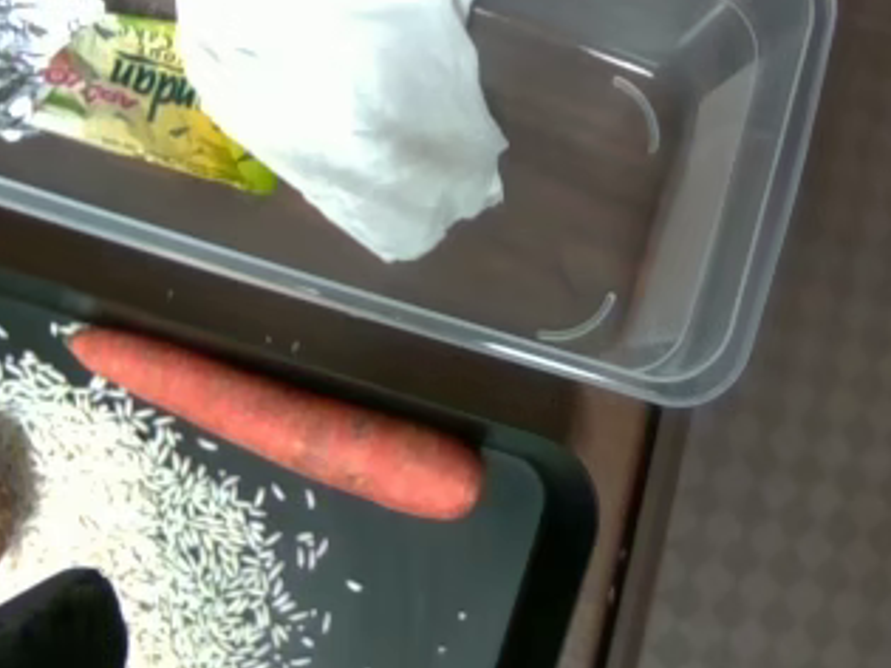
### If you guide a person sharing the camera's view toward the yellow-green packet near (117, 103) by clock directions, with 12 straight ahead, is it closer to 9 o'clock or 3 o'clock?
9 o'clock

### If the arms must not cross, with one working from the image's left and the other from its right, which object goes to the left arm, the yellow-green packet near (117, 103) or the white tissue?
the yellow-green packet

